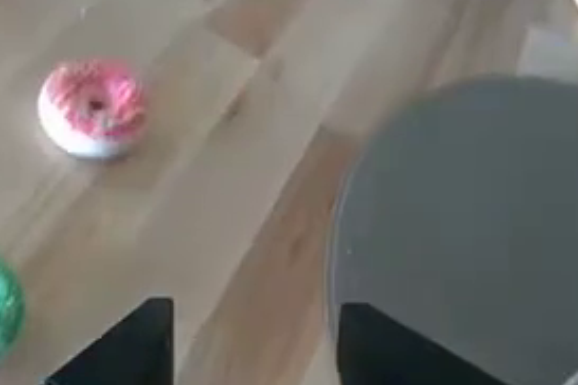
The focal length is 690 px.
<question>Is the pink mini donut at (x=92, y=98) more than 2.3 centimeters wide?
(A) Yes
(B) No</question>
<answer>(A) Yes</answer>
<question>Does the pink mini donut have to move left or right to be centred horizontally in the picture?
(A) left
(B) right</question>
<answer>(B) right</answer>
